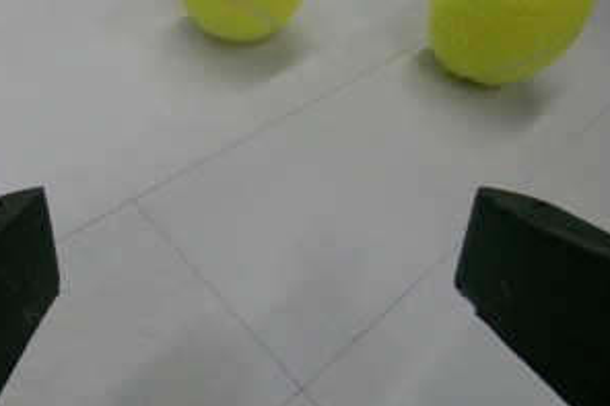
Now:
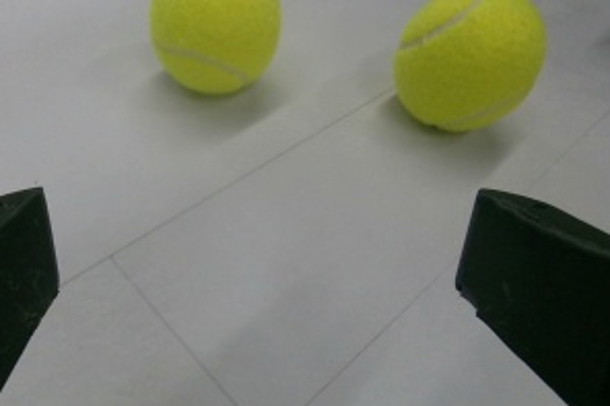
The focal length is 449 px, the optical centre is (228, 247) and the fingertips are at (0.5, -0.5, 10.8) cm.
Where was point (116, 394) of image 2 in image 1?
[143, 337]
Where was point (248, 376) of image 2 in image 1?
[279, 322]
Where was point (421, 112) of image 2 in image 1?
[456, 62]
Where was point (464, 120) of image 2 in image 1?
[503, 70]
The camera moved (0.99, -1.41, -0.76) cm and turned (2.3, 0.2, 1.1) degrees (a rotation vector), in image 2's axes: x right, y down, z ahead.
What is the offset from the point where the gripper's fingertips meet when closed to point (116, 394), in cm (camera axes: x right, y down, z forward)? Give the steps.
In image 1: (143, 337)
Lens distortion: small
With the camera's turn undone = (143, 337) rotated by (-2.3, -0.2, -1.1) degrees = (143, 358)
Parallax in y = 358 - 394 = -36 px
Pixels from centre = 358 - 247 = 111 px
Depth = (focal length · move down - pixels from centre · move ahead) / parallax = (449 · (-1.41) - 111 · (-0.76)) / (-36) = (-633.09 - (-84.36)) / (-36) = -548.73 / (-36) = 15.2 cm
Right of the camera = (x - centre x) · depth / focal length = (116 - 228) · 15.2 / 449 = -3.8 cm
Down from the camera = (y - centre y) · depth / focal length = (394 - 247) · 15.2 / 449 = 5.0 cm
Offset = (right, down, depth) - fingertips = (-3.8, 5.0, 15.2) - (0.5, -0.5, 10.8) = (-4.3, 5.5, 4.4) cm
Would closing now pinch that exact spot? no
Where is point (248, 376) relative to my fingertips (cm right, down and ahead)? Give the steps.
In image 1: (279, 322)
Lens distortion: small
With the camera's turn undone = (279, 322) rotated by (-2.3, -0.2, -1.1) degrees = (279, 340)
Parallax in y = 340 - 376 = -36 px
Pixels from centre = 340 - 247 = 93 px
Depth = (focal length · move down - pixels from centre · move ahead) / parallax = (449 · (-1.41) - 93 · (-0.76)) / (-36) = (-633.09 - (-70.68)) / (-36) = -562.41 / (-36) = 15.6 cm
Right of the camera = (x - centre x) · depth / focal length = (248 - 228) · 15.6 / 449 = 0.7 cm
Down from the camera = (y - centre y) · depth / focal length = (376 - 247) · 15.6 / 449 = 4.5 cm
Offset = (right, down, depth) - fingertips = (0.7, 4.5, 15.6) - (0.5, -0.5, 10.8) = (0.2, 5.0, 4.8) cm
Would closing now pinch that exact spot? no
